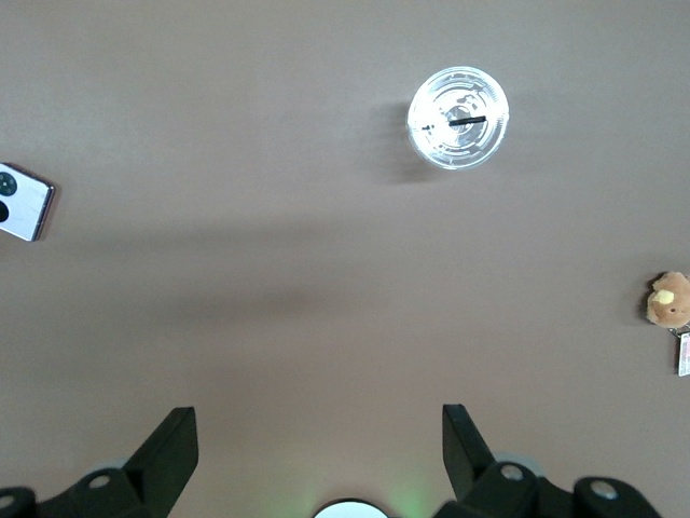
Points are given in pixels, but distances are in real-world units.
d(the point at x=312, y=185, the point at x=133, y=212): 0.252 metres
the point at x=258, y=37 distance from lens: 0.518 metres
closer one (the point at x=58, y=407, the point at x=312, y=185): the point at x=312, y=185
